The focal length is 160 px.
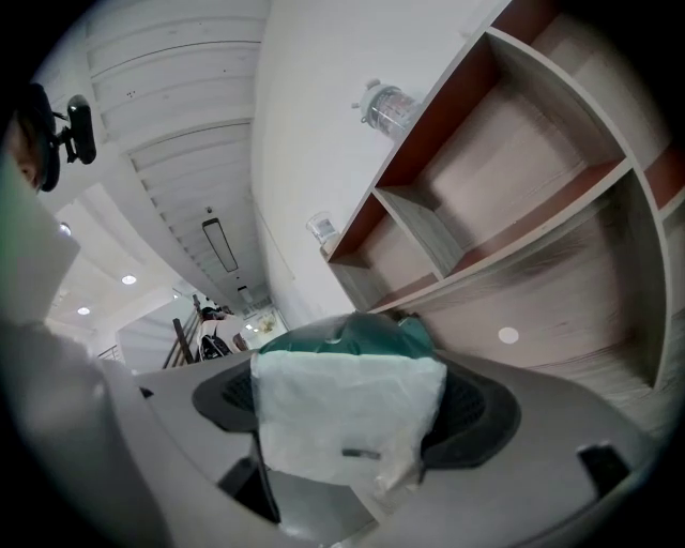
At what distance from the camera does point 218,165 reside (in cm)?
122.0

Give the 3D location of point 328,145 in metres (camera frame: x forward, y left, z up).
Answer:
(0.490, 0.059, 0.460)

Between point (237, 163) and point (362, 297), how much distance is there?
1.897 meters

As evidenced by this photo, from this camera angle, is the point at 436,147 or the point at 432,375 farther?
the point at 436,147

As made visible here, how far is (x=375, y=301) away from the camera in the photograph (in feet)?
1.763

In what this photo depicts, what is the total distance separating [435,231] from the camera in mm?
288

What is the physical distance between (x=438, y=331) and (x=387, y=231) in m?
0.337

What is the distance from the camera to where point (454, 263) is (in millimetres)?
267

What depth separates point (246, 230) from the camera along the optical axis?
7.493 ft

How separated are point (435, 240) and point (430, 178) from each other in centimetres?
14.7

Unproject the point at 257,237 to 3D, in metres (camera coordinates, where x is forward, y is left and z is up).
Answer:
(2.533, 1.480, 0.618)

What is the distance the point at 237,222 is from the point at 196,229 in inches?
22.50

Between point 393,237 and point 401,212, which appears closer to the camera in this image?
point 401,212

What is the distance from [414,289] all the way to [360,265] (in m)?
0.260

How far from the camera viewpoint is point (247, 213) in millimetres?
2023

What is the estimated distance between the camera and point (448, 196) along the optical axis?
0.934 ft

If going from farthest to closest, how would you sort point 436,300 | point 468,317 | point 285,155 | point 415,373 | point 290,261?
1. point 290,261
2. point 285,155
3. point 436,300
4. point 468,317
5. point 415,373

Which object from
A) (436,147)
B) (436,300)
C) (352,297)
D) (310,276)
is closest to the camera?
(436,147)

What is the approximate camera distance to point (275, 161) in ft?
2.888

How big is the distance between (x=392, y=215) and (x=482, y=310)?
0.309 meters

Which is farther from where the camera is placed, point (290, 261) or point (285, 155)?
point (290, 261)

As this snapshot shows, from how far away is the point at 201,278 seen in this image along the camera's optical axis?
7.836ft

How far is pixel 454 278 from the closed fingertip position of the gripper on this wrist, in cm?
22.1

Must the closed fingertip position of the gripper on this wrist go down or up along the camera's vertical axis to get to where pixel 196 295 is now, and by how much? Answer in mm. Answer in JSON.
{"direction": "down", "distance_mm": 831}

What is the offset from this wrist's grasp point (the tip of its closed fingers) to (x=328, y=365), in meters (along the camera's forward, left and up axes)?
(-0.045, 0.000, 0.015)

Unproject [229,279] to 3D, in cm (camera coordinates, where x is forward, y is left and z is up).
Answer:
(313.8, 252.9, -14.5)

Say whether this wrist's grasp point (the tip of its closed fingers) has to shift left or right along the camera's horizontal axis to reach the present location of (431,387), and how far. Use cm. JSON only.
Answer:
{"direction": "right", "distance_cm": 4.6}
